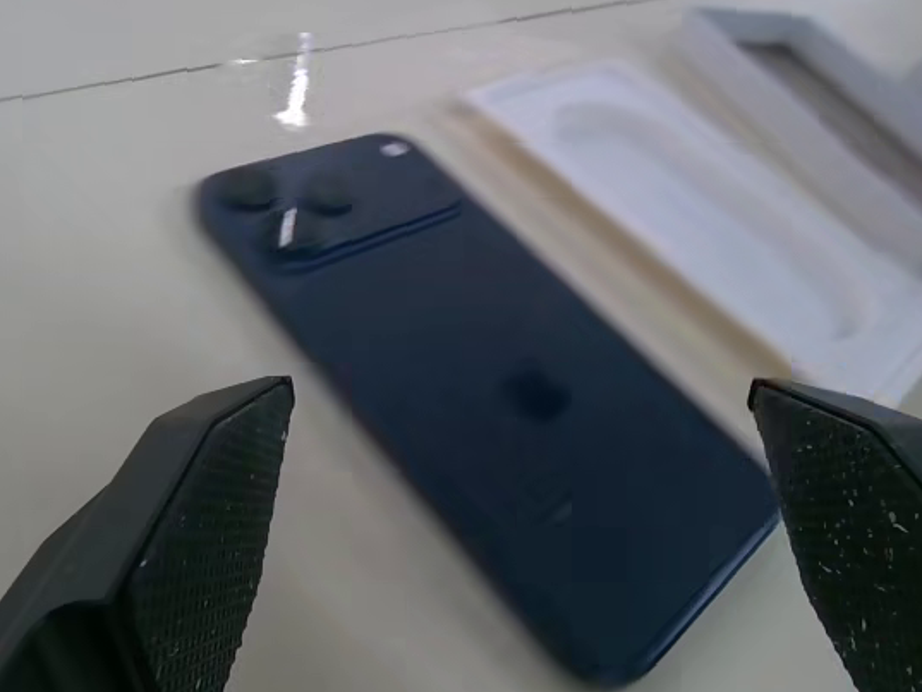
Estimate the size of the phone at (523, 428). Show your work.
Physical size ~ 16.2 cm
Edge pixels: (259, 163), (703, 608)
Apparent size = sqrt((703 - 259)**2 + (608 - 163)**2) = 629 px
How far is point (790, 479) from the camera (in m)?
0.092
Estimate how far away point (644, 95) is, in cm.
30.5
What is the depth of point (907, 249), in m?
0.254
